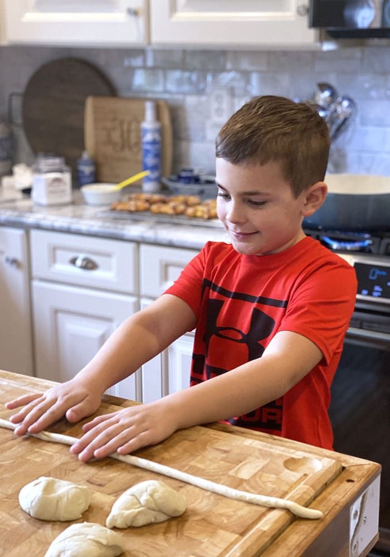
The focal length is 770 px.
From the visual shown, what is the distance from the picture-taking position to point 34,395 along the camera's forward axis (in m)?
1.03

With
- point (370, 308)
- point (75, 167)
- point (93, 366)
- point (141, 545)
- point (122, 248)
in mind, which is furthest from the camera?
point (75, 167)

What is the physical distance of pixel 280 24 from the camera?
2.13 m

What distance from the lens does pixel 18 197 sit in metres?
2.71

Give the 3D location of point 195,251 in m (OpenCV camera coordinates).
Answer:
(0.00, -0.07, 2.11)

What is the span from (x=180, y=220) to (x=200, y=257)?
92 centimetres

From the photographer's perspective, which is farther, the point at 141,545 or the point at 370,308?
the point at 370,308

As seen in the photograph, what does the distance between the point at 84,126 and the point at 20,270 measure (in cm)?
71

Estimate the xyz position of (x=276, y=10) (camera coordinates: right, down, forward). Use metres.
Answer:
(0.23, -0.74, 2.13)

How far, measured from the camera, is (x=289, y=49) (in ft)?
8.04

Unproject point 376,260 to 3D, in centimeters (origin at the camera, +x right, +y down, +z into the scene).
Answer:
(44, -4, 186)

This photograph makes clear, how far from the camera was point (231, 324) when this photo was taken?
4.09 feet

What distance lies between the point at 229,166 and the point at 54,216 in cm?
134

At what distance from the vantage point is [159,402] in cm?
97

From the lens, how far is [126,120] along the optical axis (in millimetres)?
2791

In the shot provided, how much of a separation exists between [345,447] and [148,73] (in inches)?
60.5

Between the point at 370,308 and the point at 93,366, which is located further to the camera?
the point at 370,308

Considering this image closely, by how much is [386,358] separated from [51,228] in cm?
109

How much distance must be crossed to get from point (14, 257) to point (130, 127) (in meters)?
0.67

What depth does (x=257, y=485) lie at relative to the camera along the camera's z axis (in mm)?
813

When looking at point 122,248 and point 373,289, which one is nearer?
point 373,289

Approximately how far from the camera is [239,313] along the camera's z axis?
1243 millimetres

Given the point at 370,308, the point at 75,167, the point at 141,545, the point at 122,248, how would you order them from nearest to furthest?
the point at 141,545 < the point at 370,308 < the point at 122,248 < the point at 75,167
